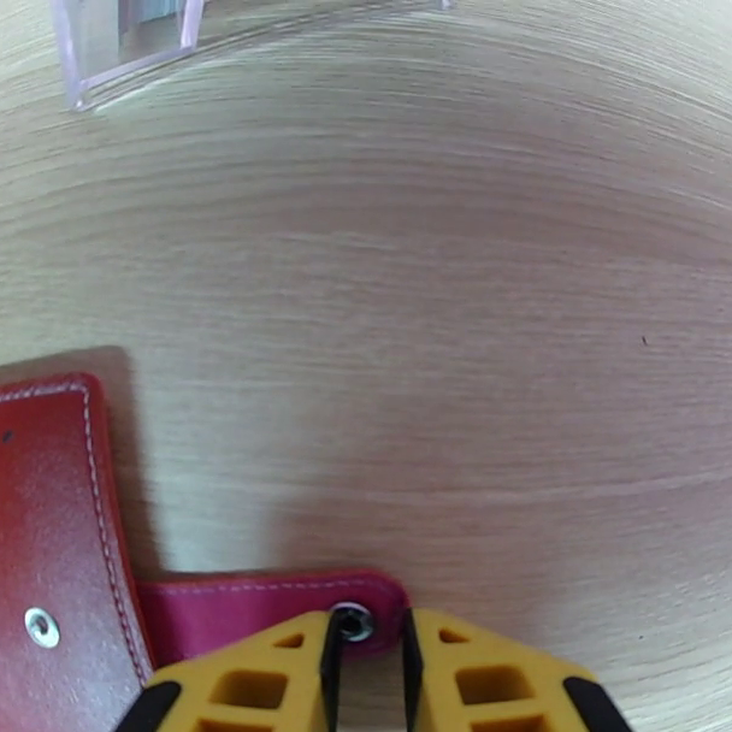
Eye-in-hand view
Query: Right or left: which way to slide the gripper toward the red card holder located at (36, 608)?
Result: Left
